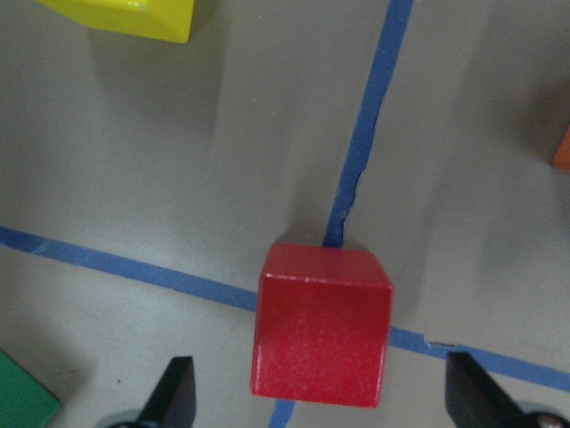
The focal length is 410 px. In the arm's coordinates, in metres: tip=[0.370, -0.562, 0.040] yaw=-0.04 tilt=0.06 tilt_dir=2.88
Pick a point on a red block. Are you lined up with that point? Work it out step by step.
Red block: at (325, 298)
Where the gripper would land: (317, 363)
Gap right in the image ~ 0.003 m
Gap up in the image ~ 0.028 m
Image right, in the arm's axes = (cos(yaw), sin(yaw)) = (cos(-0.04), sin(-0.04)) = (0.999, -0.040)
Image up, in the arm's axes = (-sin(yaw), cos(yaw)) = (0.040, 0.999)
Move = gap right * image right + gap up * image up = 0.003 * (0.999, -0.040) + 0.028 * (0.040, 0.999) = (0.004, 0.028) m
Goal = tip + move = (0.370, -0.562) + (0.004, 0.028) = (0.374, -0.534) m
Distance to move = sqrt(0.004**2 + 0.028**2) = 0.028 m
Lined up (within 0.02 m)? 0.028 >= 0.02, so no
